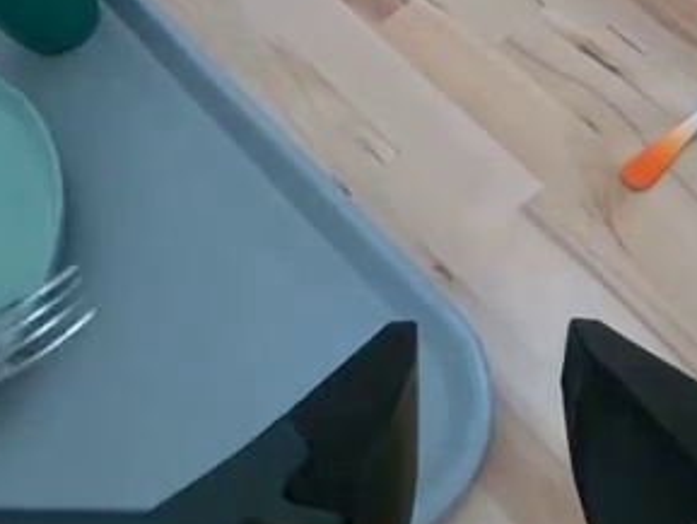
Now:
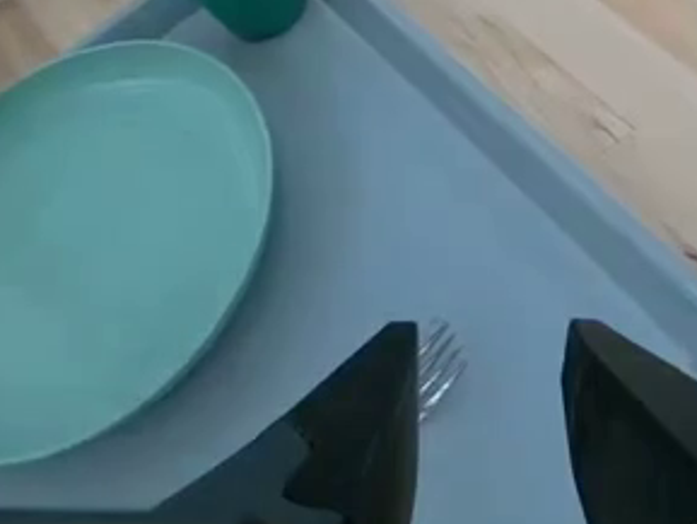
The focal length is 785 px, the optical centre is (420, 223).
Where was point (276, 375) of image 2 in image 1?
[69, 388]
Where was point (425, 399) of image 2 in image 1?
[208, 405]
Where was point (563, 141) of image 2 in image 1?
[336, 163]
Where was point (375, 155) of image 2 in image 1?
[164, 175]
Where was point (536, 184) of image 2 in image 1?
[309, 206]
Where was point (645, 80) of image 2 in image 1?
[409, 108]
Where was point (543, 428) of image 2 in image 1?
hidden
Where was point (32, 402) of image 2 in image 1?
out of view
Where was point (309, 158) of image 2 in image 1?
[101, 176]
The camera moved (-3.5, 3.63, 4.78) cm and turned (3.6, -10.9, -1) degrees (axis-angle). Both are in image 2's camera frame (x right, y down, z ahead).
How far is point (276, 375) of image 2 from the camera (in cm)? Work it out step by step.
Same point in image 1: (69, 388)
Lens distortion: small
With the camera's turn undone = (69, 388) rotated by (-3.6, 10.9, 1) degrees = (229, 424)
Disparity in y = 424 - 375 = 49 px
Pixels from centre = 424 - 223 = 201 px
Depth = (focal length * move down - pixels from centre * move ahead) / disparity = (785 * 3.63 - 201 * 4.78) / 49 = (2849.55 - 960.78) / 49 = 1888.77 / 49 = 38.5 cm
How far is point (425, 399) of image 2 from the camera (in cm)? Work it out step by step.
Same point in image 1: (208, 405)
Lens distortion: small
With the camera's turn undone = (208, 405) rotated by (-3.6, 10.9, 1) degrees = (357, 449)
Disparity in x = 357 - 425 = -68 px
Pixels from centre = 357 - 420 = -63 px
Depth = (focal length * move right - pixels from centre * move ahead) / disparity = (785 * (-3.5) - (-63) * 4.78) / (-68) = (-2747.5 - (-301.14)) / (-68) = -2446.36 / (-68) = 36.0 cm
